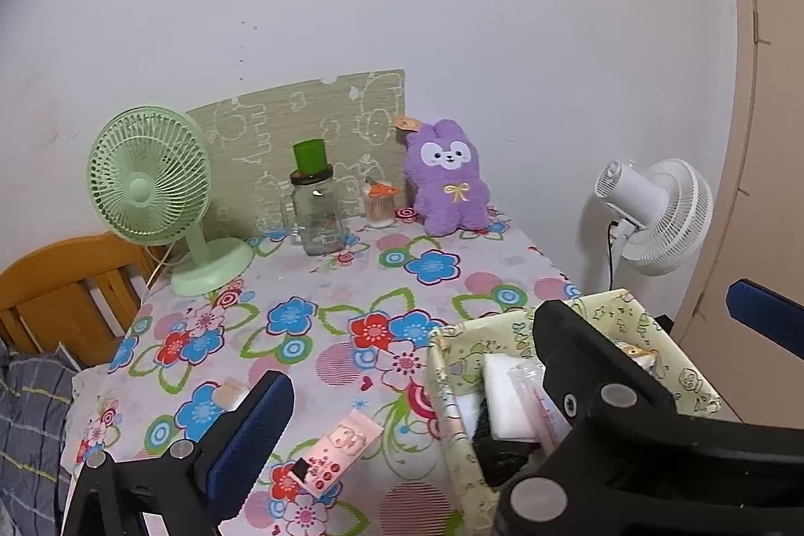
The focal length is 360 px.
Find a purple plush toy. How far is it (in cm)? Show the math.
Location: (442, 162)
Endpoints: (415, 186), (478, 169)
Span in pixels = √((478 − 415)² + (186 − 169)²) = 65 px
Physical span ≈ 11.7 cm
Depth = focal length × physical span / span in pixels = 360 × 11.7 / 65 = 64.8 cm
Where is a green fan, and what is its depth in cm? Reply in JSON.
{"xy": [151, 180], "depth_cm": 34.3}
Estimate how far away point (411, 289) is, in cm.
48.6
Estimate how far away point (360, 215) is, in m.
0.698
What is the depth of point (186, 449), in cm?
6.3
